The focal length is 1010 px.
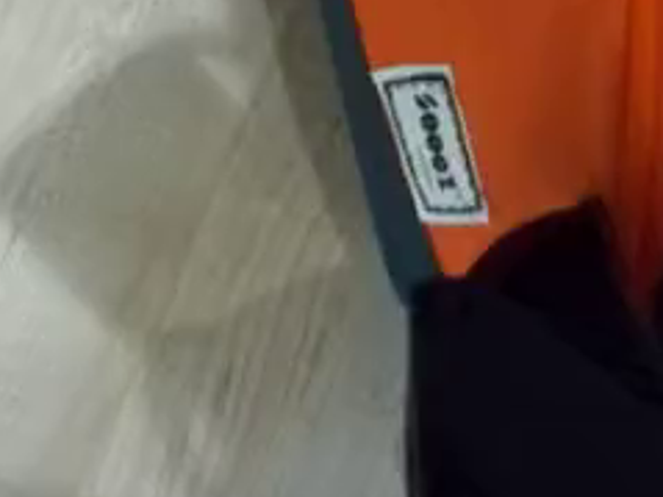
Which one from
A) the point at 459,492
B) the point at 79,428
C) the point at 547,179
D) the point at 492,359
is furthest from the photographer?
the point at 79,428

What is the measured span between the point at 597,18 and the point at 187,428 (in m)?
0.16

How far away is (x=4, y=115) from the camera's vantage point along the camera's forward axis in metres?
0.25

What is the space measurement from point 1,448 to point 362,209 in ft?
0.37

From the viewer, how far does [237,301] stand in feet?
0.89

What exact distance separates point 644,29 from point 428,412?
0.08 metres

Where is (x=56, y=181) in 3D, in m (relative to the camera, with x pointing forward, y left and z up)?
(0.259, 0.069, 0.017)

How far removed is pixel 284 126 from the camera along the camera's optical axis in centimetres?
26.5

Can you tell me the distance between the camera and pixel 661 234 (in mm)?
179

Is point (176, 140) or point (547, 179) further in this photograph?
point (176, 140)

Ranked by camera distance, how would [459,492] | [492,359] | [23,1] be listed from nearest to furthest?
1. [459,492]
2. [492,359]
3. [23,1]

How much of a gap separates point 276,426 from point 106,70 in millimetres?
105

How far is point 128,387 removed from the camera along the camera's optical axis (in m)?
0.27

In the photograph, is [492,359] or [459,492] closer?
[459,492]

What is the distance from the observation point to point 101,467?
27.6 cm

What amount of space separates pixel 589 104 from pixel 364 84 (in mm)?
80

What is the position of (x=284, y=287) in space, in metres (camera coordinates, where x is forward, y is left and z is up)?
(0.274, 0.012, -0.010)

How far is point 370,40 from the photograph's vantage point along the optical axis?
0.21 metres

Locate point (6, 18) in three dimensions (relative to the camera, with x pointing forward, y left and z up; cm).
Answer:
(24.9, 7.9, 5.6)

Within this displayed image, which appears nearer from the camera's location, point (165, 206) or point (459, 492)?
point (459, 492)

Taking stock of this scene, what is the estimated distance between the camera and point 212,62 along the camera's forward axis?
25.9 centimetres

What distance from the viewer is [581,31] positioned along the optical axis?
0.18 m

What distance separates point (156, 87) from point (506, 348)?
0.458 ft
